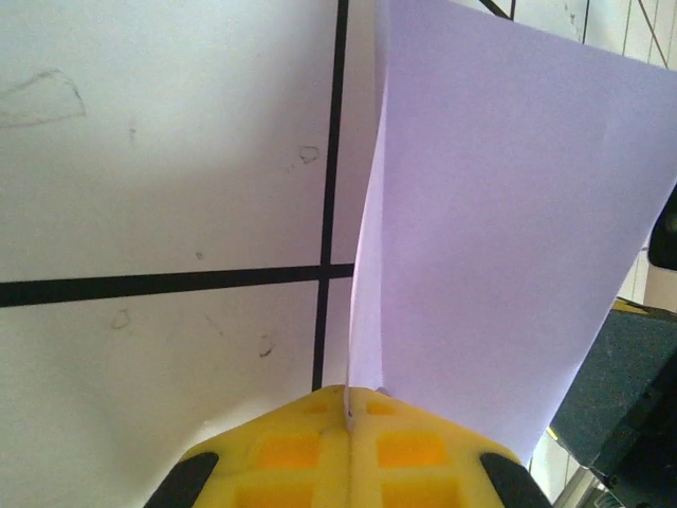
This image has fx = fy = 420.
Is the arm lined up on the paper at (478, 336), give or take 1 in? no
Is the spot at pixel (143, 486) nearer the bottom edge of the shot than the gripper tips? yes
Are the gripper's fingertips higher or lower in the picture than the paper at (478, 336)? lower
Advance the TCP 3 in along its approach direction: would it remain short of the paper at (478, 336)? no
